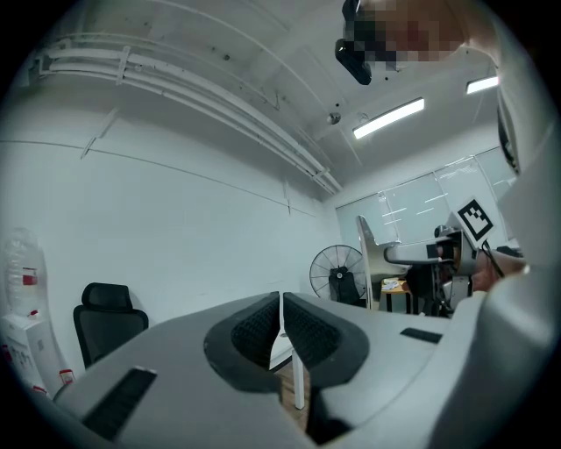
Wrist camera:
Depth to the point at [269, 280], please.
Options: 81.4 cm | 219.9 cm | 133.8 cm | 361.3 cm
133.8 cm
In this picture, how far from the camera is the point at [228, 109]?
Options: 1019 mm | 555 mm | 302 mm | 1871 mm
1019 mm
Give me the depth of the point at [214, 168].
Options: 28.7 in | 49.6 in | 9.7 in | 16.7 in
49.6 in
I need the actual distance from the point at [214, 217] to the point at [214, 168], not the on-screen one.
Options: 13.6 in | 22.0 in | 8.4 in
22.0 in
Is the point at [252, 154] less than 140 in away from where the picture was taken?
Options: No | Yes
Yes
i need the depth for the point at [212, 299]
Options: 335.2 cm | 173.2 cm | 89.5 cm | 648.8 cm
89.5 cm
